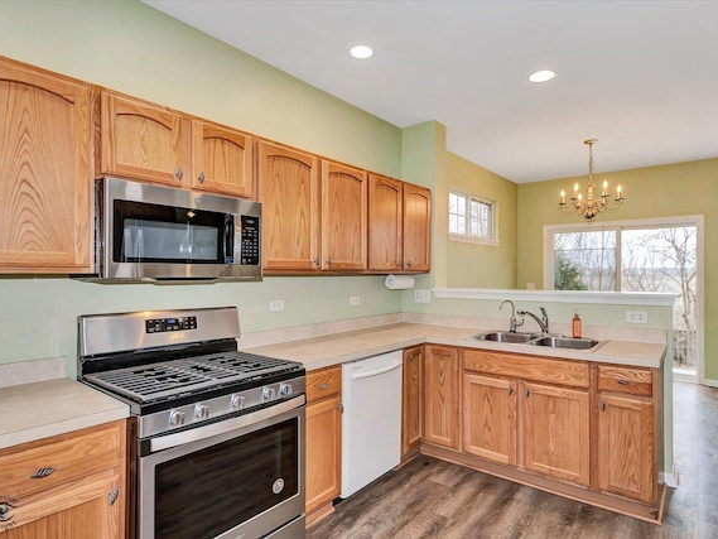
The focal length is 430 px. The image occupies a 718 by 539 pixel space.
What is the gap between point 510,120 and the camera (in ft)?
12.8

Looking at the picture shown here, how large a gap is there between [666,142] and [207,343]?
4.81 m

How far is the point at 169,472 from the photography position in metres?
1.66

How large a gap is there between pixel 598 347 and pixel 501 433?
837mm

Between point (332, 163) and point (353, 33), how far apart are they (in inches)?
30.3

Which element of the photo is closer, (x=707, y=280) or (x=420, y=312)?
(x=420, y=312)

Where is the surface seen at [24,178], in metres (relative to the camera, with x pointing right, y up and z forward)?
(-1.22, 0.33, 1.64)

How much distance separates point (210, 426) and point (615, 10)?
282cm

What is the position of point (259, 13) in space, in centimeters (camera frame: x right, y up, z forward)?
(-54, 138, 237)

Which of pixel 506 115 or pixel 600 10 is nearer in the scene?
pixel 600 10

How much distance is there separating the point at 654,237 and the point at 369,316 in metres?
4.21

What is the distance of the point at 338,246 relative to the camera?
293cm

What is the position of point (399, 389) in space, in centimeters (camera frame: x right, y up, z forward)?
(27, -81, 292)

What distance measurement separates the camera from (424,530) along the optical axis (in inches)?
91.5

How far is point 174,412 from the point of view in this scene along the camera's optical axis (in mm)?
1654

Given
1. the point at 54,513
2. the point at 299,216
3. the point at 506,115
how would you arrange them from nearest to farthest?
the point at 54,513 < the point at 299,216 < the point at 506,115

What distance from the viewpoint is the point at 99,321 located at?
204 centimetres

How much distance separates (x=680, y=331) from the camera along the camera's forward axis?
17.4ft

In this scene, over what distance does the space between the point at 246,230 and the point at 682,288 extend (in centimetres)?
548

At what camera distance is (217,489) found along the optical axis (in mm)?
1804

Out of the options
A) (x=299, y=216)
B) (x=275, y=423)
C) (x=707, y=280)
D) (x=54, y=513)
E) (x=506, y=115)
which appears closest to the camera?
(x=54, y=513)

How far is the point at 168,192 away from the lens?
78.3 inches
